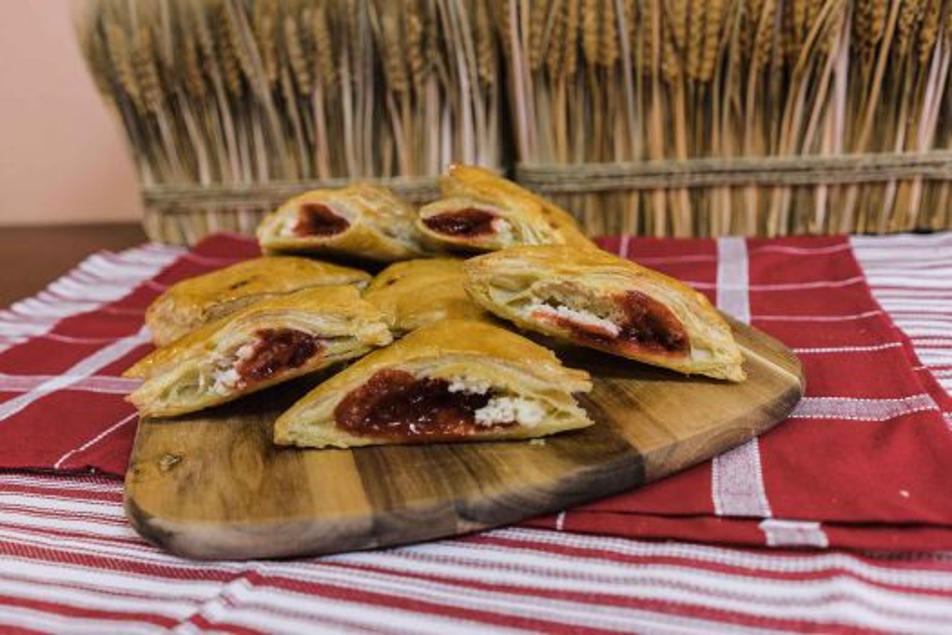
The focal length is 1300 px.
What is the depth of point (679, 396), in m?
0.491
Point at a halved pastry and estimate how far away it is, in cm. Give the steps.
Location: (441, 392)
Opposite edges: (274, 425), (586, 374)
Size in pixels = √((586 - 274)² + (425 - 374)²) = 316 px
Real size ≈ 11.4 cm
Distance from the camera = focal length × real size / size in pixels = 1300 × 11.4 / 316 = 46.9 cm
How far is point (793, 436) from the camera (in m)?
0.480
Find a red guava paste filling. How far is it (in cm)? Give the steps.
Location: (410, 409)
Opposite edges: (338, 405), (514, 421)
Size in pixels = √((514 - 338)² + (421 - 405)²) = 177 px
Real size ≈ 6.4 cm
Distance from the camera = focal length × real size / size in pixels = 1300 × 6.4 / 177 = 47.0 cm
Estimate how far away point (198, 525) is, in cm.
43.1
